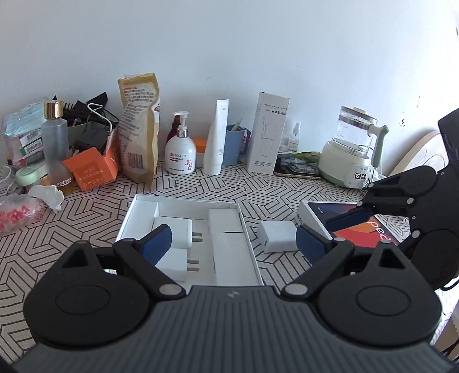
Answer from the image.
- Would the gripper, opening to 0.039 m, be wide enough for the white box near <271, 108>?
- No
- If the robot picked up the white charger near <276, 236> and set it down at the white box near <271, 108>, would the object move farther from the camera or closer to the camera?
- Farther
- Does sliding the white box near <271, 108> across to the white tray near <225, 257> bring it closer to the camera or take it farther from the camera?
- Closer
